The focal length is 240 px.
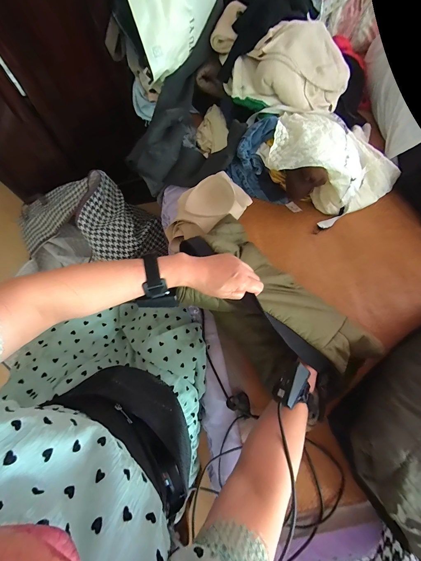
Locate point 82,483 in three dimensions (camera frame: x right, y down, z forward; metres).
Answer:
(-0.123, 0.195, 0.231)

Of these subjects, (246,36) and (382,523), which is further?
(246,36)

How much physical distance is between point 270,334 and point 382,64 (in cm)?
100.9

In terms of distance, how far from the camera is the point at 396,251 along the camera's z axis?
659mm

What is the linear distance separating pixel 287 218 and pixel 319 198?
10.0cm

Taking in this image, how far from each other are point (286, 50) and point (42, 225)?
1078mm

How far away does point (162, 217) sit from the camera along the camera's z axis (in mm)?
817

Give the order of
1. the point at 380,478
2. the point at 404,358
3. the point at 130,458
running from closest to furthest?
the point at 130,458
the point at 380,478
the point at 404,358

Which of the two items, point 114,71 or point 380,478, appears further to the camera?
point 114,71

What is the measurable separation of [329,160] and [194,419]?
2.202ft

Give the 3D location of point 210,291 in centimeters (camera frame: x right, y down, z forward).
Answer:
(0.0, 1.7, 38.4)

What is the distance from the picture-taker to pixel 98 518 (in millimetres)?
204

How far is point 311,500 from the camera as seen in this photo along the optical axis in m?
0.47

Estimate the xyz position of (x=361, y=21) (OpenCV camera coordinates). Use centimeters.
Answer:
(57.9, -99.1, 92.0)

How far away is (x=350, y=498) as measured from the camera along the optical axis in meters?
0.46

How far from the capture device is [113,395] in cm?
39.1

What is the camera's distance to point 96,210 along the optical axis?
2.756 feet

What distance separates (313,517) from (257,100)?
1.00m

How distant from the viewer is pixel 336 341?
0.43m

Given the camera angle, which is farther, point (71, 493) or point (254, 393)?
point (254, 393)

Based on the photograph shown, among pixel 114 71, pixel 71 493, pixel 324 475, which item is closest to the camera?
pixel 71 493

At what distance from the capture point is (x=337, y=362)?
1.466ft

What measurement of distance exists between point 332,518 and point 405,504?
22.2 cm
